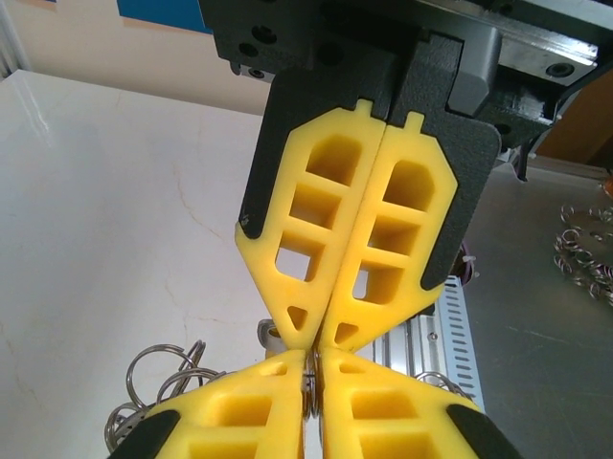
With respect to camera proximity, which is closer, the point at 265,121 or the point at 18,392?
the point at 265,121

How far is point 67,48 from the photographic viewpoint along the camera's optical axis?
0.71 metres

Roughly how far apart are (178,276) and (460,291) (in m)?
0.39

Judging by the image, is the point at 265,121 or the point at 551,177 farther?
the point at 551,177

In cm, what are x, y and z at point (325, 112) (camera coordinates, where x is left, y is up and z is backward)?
(-0.4, 2.5, -8.1)

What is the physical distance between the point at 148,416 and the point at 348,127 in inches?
2.63

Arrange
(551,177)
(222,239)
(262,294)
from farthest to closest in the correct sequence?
(551,177) → (222,239) → (262,294)

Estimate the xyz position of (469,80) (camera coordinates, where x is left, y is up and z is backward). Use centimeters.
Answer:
(-3.5, 3.1, -7.9)

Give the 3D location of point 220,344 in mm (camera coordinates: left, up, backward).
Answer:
(99, -133, -431)

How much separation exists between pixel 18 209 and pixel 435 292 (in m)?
0.60

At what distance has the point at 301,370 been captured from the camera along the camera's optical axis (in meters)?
0.08

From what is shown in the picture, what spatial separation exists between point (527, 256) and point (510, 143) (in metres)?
0.56

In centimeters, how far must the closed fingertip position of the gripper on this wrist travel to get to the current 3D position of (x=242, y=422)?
2.5

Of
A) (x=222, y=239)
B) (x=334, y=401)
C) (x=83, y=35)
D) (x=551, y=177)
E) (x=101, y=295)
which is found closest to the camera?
(x=334, y=401)

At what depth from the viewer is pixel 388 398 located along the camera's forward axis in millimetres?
71

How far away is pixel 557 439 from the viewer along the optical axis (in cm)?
41.8

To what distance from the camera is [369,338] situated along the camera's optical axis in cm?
9.2

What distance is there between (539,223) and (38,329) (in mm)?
754

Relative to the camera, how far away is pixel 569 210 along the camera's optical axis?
68.1 centimetres

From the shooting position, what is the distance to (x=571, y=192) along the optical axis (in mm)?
726

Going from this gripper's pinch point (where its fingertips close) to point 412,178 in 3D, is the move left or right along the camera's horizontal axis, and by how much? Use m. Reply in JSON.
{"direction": "right", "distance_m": 0.023}

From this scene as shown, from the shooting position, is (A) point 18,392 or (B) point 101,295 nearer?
(A) point 18,392

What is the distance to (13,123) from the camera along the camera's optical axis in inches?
24.62

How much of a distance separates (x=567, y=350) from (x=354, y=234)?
0.55m

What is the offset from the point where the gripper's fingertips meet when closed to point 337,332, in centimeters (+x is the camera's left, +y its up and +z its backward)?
(-0.6, 0.9, 0.0)

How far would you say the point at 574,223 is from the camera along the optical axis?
655 millimetres

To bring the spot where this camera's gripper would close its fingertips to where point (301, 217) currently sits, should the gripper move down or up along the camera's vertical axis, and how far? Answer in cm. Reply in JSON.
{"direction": "up", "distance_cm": 3.8}
